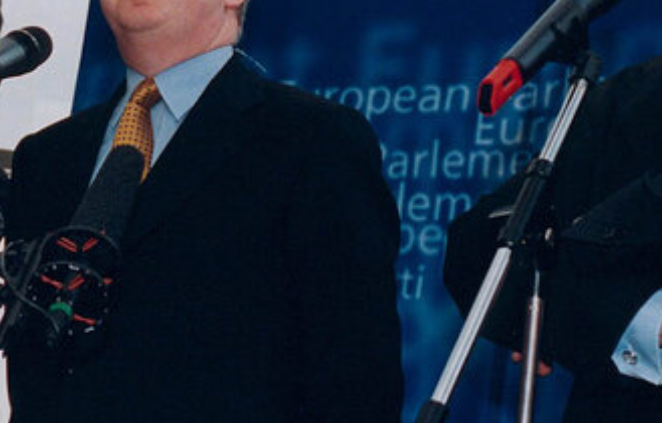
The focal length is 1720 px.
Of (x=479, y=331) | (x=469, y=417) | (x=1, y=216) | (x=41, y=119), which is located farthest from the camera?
(x=41, y=119)

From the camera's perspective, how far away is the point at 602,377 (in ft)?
6.78

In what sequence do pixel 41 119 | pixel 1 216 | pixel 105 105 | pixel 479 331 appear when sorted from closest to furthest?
pixel 479 331 < pixel 1 216 < pixel 105 105 < pixel 41 119

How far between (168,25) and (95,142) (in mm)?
216

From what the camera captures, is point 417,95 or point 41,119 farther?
point 41,119

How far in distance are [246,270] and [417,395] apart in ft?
4.16

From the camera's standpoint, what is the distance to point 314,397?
2.36 metres

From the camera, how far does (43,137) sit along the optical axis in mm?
2706

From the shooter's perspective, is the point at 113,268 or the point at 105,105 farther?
the point at 105,105

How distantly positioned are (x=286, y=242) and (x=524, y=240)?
0.55 meters

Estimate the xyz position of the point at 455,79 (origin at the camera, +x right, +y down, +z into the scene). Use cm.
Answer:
(26, -28, 366)

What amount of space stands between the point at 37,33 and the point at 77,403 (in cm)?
54

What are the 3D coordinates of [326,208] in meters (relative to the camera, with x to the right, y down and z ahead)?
(-0.01, 0.00, 2.43)

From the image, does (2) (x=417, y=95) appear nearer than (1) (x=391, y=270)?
No

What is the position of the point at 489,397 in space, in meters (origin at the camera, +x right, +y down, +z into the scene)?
(0.32, 0.37, 3.47)

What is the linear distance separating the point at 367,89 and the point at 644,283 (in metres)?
1.80

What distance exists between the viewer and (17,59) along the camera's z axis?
2390 mm

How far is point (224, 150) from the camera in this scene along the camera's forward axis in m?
2.48

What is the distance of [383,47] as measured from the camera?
12.3ft

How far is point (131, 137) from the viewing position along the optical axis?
8.31 feet

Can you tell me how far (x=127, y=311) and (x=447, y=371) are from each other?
713 millimetres

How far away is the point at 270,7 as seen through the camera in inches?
155

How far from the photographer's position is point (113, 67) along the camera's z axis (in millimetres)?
4062
